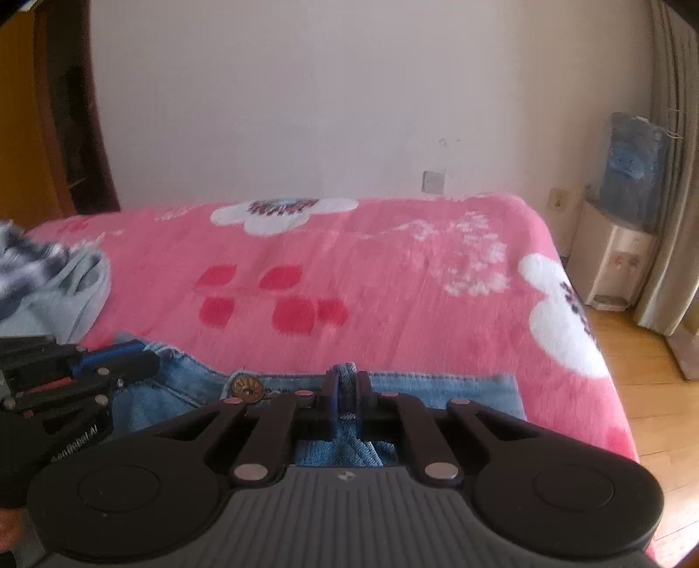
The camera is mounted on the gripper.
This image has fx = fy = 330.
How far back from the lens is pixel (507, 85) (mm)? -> Looks like 854 millimetres.
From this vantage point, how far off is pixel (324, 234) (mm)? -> Roughly 417 millimetres from the viewpoint.
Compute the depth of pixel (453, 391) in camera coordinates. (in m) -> The camera is 0.180 metres from pixel (453, 391).
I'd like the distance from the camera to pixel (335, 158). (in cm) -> Its depth is about 117.8 centimetres.
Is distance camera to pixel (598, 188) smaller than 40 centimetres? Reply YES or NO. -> NO
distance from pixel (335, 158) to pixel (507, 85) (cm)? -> 71.6 centimetres
